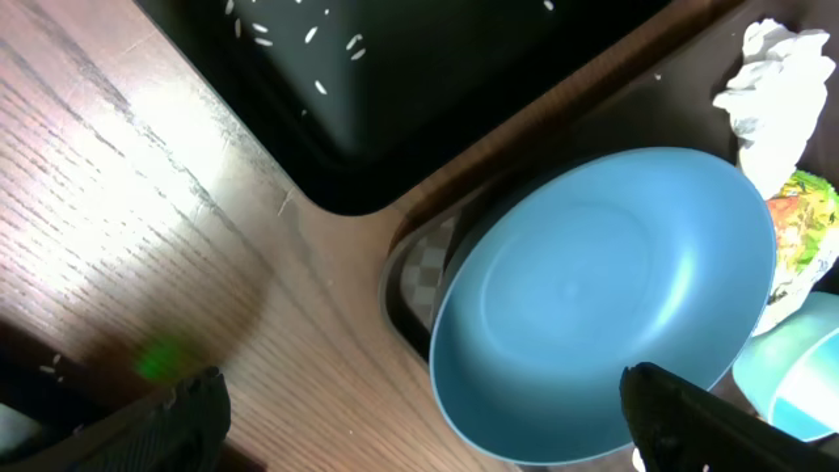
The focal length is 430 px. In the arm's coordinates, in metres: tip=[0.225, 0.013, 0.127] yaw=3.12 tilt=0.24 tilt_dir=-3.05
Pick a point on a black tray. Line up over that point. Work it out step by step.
Black tray: at (476, 54)
Spot straight below the gripper: (367, 223)
Offset right in the picture ≈ 0.059 m
Offset up in the picture ≈ 0.065 m
Picture right, in the arm's axes = (cos(yaw), sin(yaw)) = (cos(3.12), sin(3.12)) = (-1.000, 0.022)
Picture up, in the arm's axes = (-sin(yaw), cos(yaw)) = (-0.022, -1.000)
Move = offset right × picture right + offset up × picture up = 0.059 × (-1.000, 0.022) + 0.065 × (-0.022, -1.000) = (-0.060, -0.064) m
Goal = tip + move = (0.225, 0.013) + (-0.060, -0.064) = (0.165, -0.051) m
Distance to move = √((-0.060)² + (-0.064)²) = 0.088 m
Lined up to begin with (within 0.02 m)? 0.088 ≥ 0.02, so no
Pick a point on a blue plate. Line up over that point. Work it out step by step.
Blue plate: at (612, 277)
Spot straight below the gripper: (367, 223)
Offset right in the picture ≈ 0.157 m
Offset up in the picture ≈ -0.065 m
Picture right, in the arm's axes = (cos(yaw), sin(yaw)) = (cos(3.12), sin(3.12)) = (-1.000, 0.022)
Picture up, in the arm's axes = (-sin(yaw), cos(yaw)) = (-0.022, -1.000)
Move = offset right × picture right + offset up × picture up = 0.157 × (-1.000, 0.022) + (-0.065) × (-0.022, -1.000) = (-0.156, 0.068) m
Goal = tip + move = (0.225, 0.013) + (-0.156, 0.068) = (0.069, 0.081) m
Distance to move = √((-0.156)² + 0.068²) = 0.170 m
Lined up to begin with (within 0.02 m)? 0.170 ≥ 0.02, so no
